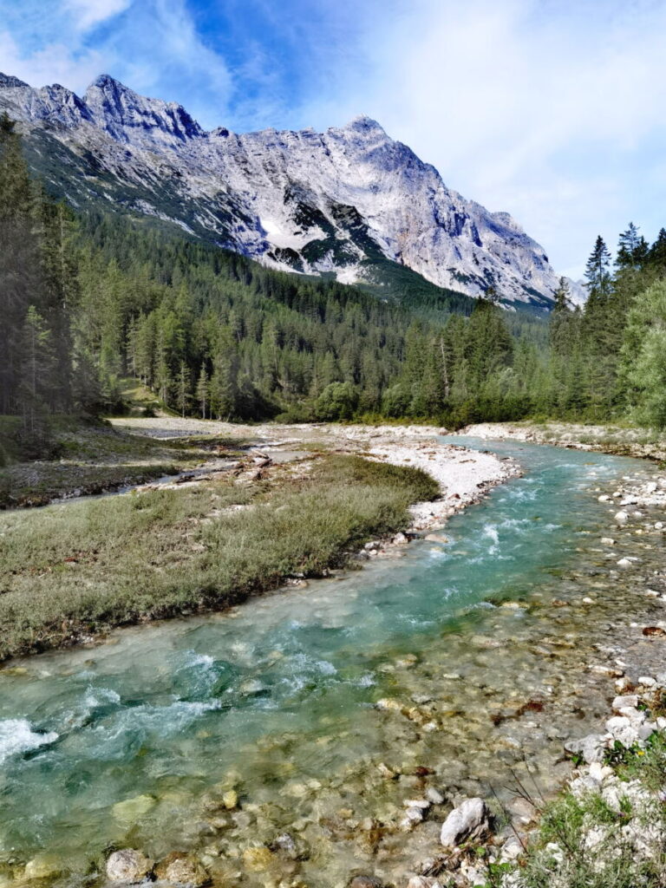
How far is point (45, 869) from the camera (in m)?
4.301
